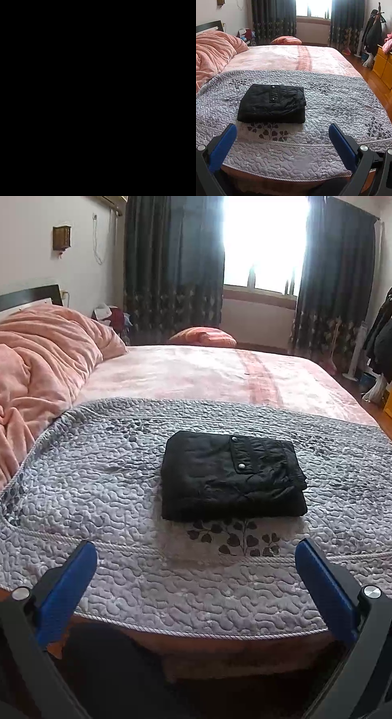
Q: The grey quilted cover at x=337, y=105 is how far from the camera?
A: 62.4 centimetres.
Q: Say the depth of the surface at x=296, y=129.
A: 49.7 centimetres.
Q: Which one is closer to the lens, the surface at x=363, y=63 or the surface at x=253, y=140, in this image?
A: The surface at x=253, y=140.
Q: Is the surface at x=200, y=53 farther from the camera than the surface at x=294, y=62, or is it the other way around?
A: The surface at x=294, y=62.
